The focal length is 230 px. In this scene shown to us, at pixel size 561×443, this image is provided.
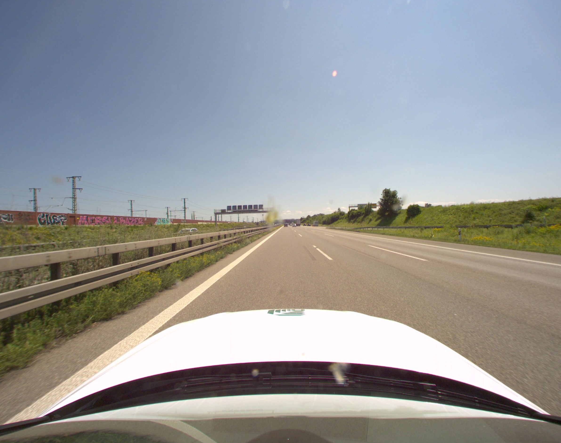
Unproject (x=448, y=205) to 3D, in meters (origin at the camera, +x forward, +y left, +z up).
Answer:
(45.72, -33.89, 3.11)

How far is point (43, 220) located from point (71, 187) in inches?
749

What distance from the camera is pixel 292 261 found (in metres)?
9.53

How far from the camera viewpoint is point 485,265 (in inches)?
306

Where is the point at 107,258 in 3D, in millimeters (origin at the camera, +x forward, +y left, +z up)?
(5910, 4426, -948)

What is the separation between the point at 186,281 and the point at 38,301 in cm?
316

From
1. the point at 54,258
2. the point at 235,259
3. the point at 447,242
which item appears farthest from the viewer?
the point at 447,242

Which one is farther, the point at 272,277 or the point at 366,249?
the point at 366,249

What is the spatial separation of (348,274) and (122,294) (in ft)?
18.0

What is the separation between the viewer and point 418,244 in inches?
609

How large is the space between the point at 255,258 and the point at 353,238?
48.4 ft

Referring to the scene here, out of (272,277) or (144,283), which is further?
(272,277)

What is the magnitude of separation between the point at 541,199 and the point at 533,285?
125ft

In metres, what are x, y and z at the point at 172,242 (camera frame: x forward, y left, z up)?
(7.42, 3.48, -0.68)

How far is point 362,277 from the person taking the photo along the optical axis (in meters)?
6.27

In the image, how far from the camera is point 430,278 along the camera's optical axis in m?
5.96

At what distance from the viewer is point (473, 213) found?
3734 centimetres

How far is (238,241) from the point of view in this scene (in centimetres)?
1614

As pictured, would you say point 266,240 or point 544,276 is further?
point 266,240

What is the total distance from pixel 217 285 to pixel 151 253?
9.75ft

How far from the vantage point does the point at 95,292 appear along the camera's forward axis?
407cm

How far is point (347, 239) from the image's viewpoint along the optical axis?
20.3 m

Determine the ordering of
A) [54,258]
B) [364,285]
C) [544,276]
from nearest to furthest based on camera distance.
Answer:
[54,258] → [364,285] → [544,276]
